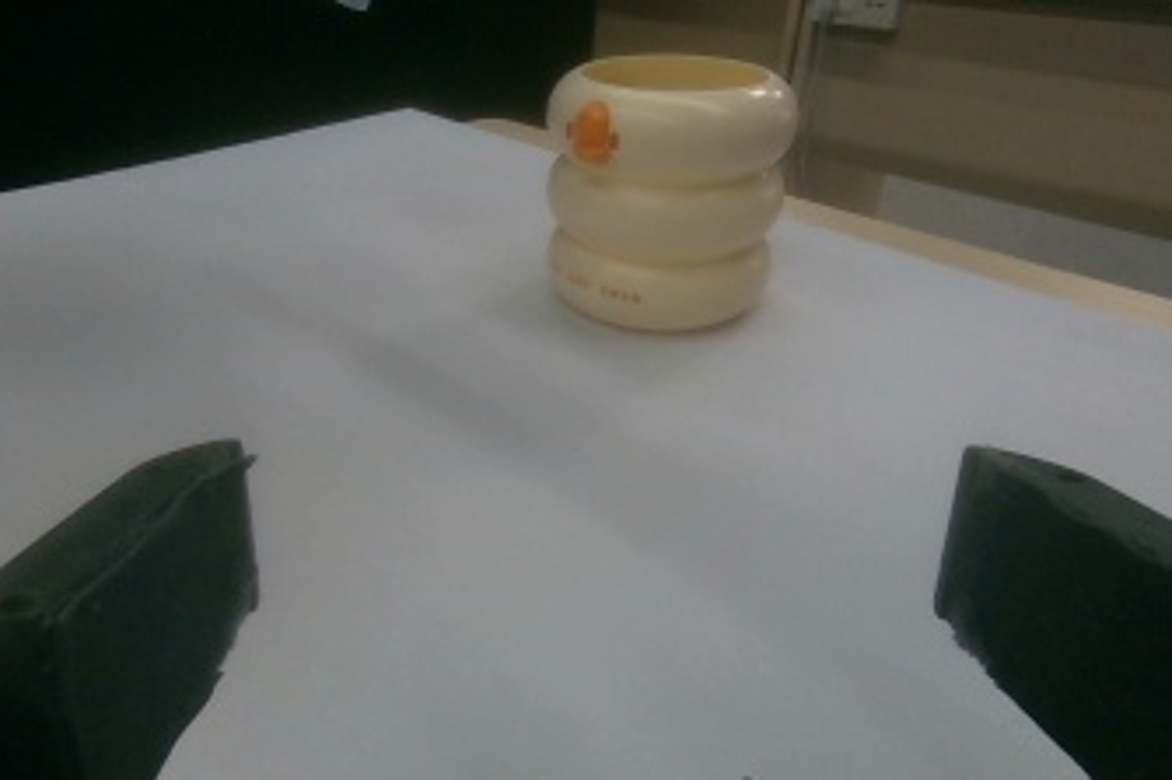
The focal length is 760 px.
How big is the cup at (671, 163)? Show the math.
Actual size: about 12.3 cm
Edges: (671, 57), (671, 327)
Size in the image = 327 - 57 = 270 px
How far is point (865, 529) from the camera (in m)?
0.232
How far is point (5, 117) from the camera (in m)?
0.784
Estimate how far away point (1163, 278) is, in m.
1.365
